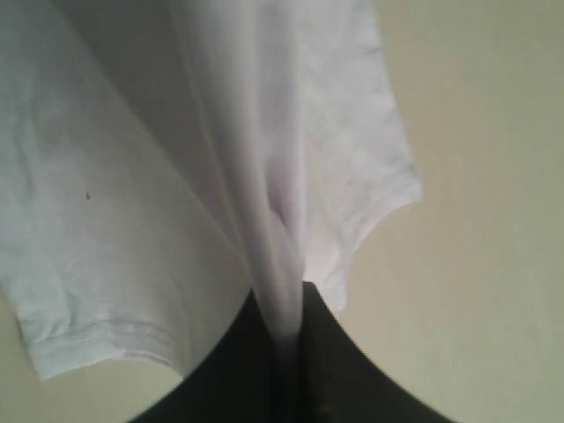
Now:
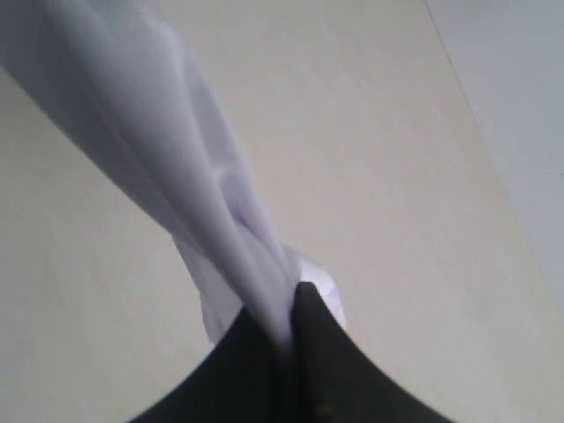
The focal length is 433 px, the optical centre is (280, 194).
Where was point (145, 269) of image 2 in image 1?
[22, 189]
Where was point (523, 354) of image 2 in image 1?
out of view
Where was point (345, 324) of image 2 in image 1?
[364, 293]
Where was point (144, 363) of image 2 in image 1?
[24, 334]
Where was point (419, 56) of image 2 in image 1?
out of view
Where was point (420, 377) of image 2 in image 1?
[468, 368]
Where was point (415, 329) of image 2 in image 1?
[475, 303]
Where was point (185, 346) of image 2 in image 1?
[96, 313]
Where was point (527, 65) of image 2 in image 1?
out of view
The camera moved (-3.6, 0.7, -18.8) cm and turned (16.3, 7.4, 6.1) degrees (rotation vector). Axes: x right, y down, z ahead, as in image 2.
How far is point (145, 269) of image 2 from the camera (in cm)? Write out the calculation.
Same point in image 1: (22, 189)
Lens distortion: small
Corrected for the turn = (22, 189) rotated by (-16.3, -7.4, -6.1) degrees = (-69, 356)
Parallax in x = -69 - 145 = -214 px
Pixels from centre = -69 - 280 = -349 px
Depth = (focal length * move right - pixels from centre * move ahead) / parallax = (433 * (-3.6) - (-349) * (-18.8)) / (-214) = (-1558.8 - 6561.2) / (-214) = -8120 / (-214) = 37.9 cm
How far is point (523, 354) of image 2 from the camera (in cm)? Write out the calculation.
Same point in image 1: out of view, so can't triangulate
Depth by eye: about 57.5 cm
